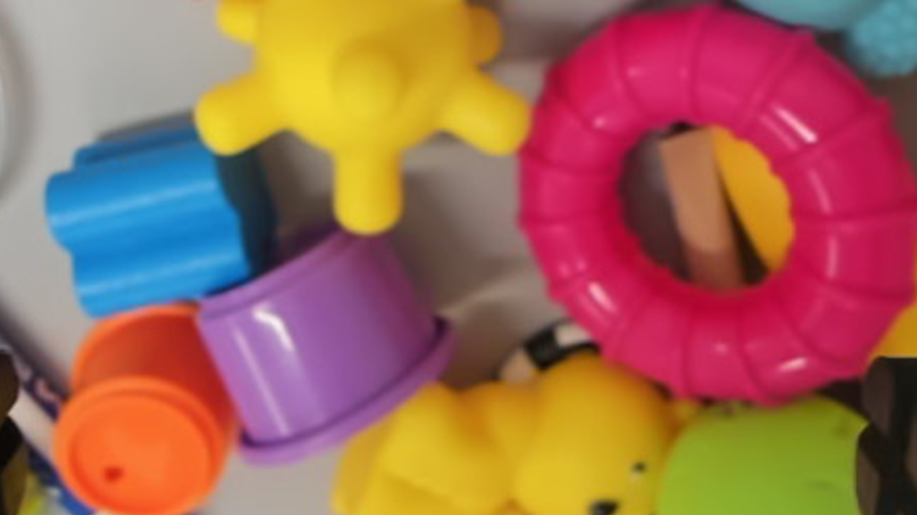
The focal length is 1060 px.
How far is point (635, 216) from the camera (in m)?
0.279
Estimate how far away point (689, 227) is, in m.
0.271
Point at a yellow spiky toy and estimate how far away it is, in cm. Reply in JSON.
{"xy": [369, 38], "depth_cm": 21.3}
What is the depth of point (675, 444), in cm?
26.0
